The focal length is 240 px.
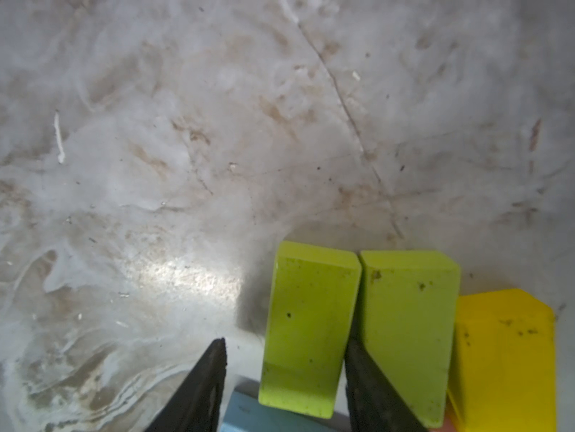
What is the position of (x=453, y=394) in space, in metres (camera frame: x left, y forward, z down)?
(-0.061, 0.089, 0.061)

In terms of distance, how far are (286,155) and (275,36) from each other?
0.122 feet

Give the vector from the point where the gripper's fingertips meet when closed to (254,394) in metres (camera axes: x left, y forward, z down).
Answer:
(0.016, 0.019, 0.029)

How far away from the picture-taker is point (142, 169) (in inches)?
3.84

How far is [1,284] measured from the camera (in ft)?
0.386

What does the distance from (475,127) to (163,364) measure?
0.160m

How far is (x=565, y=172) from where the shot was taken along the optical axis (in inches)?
3.23

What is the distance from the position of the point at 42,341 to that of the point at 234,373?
10.0cm

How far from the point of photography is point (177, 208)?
0.100m

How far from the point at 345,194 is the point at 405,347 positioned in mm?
52

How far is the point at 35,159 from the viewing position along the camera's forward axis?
102 millimetres

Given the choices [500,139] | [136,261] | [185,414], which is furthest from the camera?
[136,261]

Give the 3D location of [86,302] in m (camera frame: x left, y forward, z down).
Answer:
(0.096, 0.114, 0.038)

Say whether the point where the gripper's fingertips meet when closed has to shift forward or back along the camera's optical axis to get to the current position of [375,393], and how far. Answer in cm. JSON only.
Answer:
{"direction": "back", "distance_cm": 2.8}

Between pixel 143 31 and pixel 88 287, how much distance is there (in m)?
0.105

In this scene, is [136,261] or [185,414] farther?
[136,261]

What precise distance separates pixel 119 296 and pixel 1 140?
0.258ft

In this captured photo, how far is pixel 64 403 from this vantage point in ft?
0.426

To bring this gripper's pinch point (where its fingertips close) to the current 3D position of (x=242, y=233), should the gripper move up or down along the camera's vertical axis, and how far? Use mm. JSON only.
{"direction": "up", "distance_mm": 43}

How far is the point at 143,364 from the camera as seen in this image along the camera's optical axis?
119 millimetres

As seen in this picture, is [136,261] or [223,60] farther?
[136,261]

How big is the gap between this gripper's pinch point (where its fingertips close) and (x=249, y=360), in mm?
26

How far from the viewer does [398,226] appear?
3.61 inches

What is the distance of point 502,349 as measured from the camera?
0.263ft

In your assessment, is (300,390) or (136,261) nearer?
(300,390)

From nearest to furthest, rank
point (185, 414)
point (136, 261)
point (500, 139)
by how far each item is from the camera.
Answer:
point (185, 414), point (500, 139), point (136, 261)

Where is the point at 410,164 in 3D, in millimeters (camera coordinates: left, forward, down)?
(-44, 87, -17)
